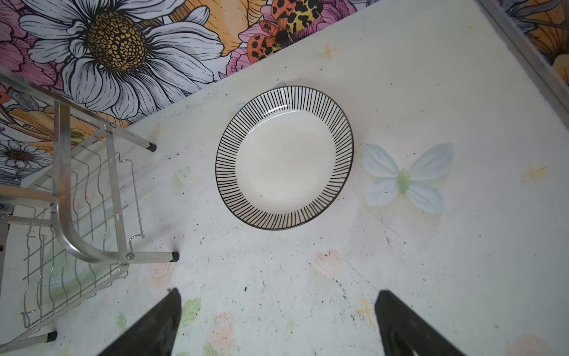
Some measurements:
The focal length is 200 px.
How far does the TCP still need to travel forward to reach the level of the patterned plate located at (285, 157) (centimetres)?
24.0 cm more.
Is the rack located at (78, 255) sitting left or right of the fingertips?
The rack? left.
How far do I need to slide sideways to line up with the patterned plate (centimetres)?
That's 1.4 cm right.
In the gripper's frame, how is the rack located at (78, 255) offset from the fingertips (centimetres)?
It's 22.3 cm left, 7.5 cm down and 10.9 cm forward.
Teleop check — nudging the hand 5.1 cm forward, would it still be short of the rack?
yes
